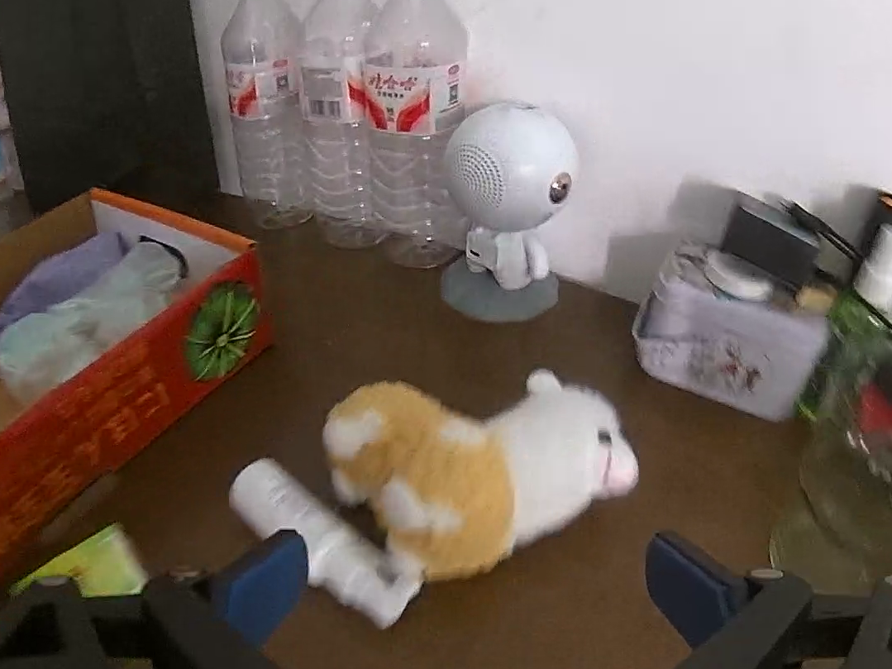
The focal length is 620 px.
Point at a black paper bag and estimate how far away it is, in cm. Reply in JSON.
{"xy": [101, 36], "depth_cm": 37.1}
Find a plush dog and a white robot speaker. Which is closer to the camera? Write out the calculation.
Plush dog: at (473, 475), depth ≈ 23.7 cm
White robot speaker: at (510, 202), depth ≈ 35.2 cm
Depths: 23.7 < 35.2
Answer: plush dog
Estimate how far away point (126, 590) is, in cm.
22.6
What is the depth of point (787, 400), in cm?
33.5
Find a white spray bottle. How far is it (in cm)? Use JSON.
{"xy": [324, 532], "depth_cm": 25.1}
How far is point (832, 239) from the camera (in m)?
0.31
